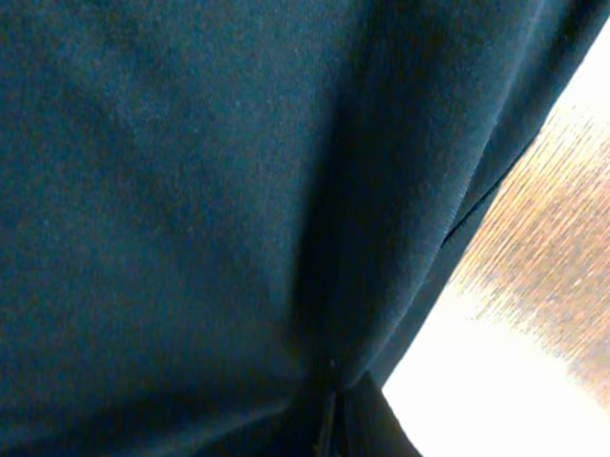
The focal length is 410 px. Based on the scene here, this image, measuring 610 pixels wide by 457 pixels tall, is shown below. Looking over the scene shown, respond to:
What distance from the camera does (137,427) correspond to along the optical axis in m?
0.147

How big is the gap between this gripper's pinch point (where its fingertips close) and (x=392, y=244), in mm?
42

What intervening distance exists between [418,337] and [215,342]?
73 millimetres

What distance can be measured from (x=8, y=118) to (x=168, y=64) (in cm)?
3.6

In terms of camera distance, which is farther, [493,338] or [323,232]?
[493,338]

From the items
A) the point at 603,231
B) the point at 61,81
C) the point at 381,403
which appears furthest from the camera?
the point at 603,231

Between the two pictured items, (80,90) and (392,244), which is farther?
(392,244)

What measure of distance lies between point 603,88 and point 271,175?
0.098m

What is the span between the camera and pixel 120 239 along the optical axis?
0.110 m

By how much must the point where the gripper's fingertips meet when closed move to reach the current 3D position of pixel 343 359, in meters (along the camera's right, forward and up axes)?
(0.006, 0.045, -0.010)

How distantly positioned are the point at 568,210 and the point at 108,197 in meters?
0.139

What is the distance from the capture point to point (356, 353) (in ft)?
0.449

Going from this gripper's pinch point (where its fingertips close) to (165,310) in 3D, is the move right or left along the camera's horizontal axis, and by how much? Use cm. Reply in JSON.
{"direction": "left", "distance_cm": 4.8}

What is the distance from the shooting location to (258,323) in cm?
13.3

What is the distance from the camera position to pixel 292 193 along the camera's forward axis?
114 mm

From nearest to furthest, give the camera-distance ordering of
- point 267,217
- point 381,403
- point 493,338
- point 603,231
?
point 381,403 → point 267,217 → point 603,231 → point 493,338

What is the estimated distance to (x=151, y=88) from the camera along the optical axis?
9.3 cm

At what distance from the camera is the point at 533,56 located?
104mm

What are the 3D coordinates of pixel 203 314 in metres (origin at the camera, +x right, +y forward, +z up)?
(-0.030, 0.127, -0.026)

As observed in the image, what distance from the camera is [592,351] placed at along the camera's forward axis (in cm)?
17.4

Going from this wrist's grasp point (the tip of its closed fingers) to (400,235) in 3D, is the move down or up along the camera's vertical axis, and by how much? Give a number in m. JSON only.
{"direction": "up", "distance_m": 0.033}

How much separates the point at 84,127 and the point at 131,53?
0.020 meters

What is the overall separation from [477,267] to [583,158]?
4.8 cm

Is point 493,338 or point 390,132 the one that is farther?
point 493,338

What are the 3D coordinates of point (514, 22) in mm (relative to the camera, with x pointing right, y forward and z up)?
(50, 93, 49)

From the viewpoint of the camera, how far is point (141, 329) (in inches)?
4.95

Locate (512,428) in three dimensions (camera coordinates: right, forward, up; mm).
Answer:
(104, 197, -100)
